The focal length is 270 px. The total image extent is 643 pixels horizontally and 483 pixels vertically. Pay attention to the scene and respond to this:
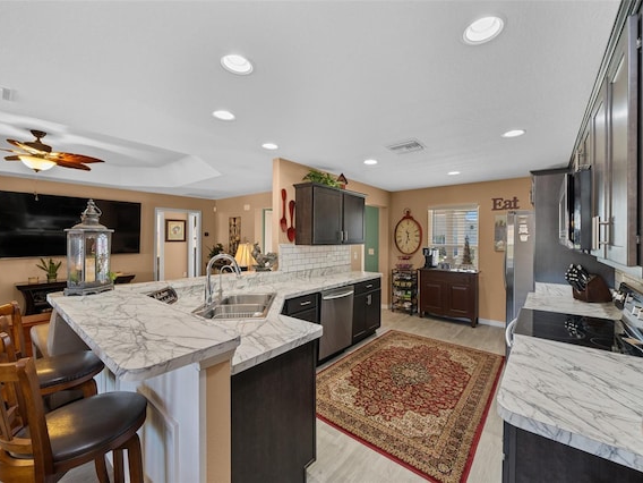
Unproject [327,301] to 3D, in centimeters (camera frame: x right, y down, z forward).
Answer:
(9, 67, 311)

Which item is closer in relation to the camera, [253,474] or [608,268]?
[253,474]

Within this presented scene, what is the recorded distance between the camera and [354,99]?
1.91 m

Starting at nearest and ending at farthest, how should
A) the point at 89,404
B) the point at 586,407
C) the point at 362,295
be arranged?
1. the point at 586,407
2. the point at 89,404
3. the point at 362,295

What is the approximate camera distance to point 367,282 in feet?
12.4

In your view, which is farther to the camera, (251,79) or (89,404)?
(251,79)

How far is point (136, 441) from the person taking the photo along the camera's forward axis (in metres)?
1.19

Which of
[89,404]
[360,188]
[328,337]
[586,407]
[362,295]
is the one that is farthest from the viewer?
[360,188]

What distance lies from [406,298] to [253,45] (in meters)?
4.56

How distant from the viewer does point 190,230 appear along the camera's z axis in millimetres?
7100

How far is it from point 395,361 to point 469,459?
1381 mm

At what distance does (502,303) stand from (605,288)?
2.33 meters

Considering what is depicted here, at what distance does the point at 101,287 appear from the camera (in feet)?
6.26

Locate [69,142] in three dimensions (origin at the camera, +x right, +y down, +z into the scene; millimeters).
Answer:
(-2957, -1171, 3419)

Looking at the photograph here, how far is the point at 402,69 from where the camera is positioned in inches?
61.2

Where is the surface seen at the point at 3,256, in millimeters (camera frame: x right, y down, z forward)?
(-4809, 233, 4464)

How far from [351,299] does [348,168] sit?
5.85 ft

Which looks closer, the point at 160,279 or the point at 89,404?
the point at 89,404

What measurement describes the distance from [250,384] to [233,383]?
92mm

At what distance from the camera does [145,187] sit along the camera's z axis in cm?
539

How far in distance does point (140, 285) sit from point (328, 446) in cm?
195

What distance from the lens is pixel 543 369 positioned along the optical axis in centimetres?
112

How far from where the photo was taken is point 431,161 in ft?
10.9
